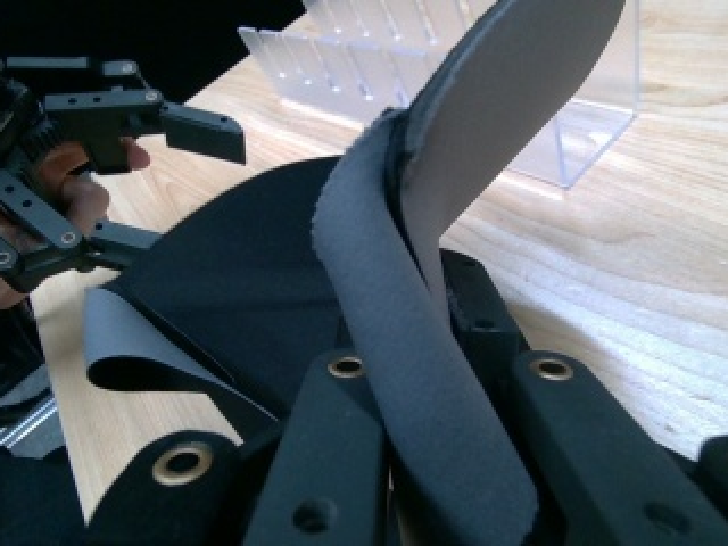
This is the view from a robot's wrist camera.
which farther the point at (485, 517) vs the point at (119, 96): the point at (119, 96)
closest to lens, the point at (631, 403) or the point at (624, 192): the point at (631, 403)
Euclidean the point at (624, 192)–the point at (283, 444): 8.8 in
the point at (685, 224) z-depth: 8.1 in
